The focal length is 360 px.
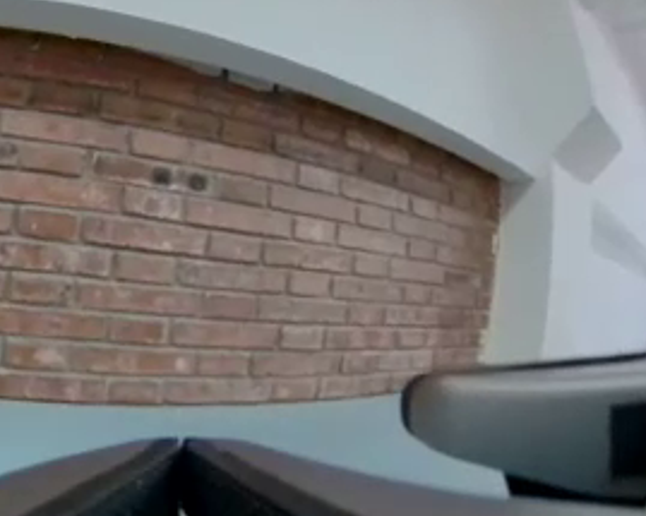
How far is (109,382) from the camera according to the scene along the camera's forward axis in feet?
1.768

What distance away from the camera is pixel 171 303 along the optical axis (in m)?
0.612

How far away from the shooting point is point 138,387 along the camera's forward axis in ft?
1.878

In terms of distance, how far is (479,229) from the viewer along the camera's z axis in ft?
3.963

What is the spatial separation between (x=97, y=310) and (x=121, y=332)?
0.059 m

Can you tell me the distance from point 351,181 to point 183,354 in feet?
1.762

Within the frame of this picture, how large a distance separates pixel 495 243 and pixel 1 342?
1.397 metres

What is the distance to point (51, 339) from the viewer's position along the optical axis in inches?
18.76

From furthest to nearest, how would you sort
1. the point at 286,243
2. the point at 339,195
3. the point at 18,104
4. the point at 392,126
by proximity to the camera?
the point at 392,126 → the point at 339,195 → the point at 286,243 → the point at 18,104

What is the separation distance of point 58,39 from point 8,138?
21.2 centimetres

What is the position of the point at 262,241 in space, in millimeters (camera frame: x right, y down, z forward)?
(-117, -34, 728)

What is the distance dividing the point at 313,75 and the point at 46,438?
2.519ft

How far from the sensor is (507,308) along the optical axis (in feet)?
4.066

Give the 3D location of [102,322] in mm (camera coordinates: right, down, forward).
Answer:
(-366, 116, 532)

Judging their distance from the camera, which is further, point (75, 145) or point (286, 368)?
point (286, 368)

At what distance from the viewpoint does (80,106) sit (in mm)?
501

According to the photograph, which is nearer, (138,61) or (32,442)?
(32,442)

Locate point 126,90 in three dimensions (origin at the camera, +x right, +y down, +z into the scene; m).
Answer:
(-0.332, -0.314, 0.550)

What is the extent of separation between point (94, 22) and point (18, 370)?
1.994 ft

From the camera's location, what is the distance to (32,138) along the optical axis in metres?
0.451

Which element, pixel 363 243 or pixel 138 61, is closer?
pixel 138 61

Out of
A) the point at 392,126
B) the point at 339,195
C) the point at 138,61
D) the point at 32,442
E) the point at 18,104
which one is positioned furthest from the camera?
the point at 392,126

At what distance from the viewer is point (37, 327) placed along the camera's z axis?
0.461 metres
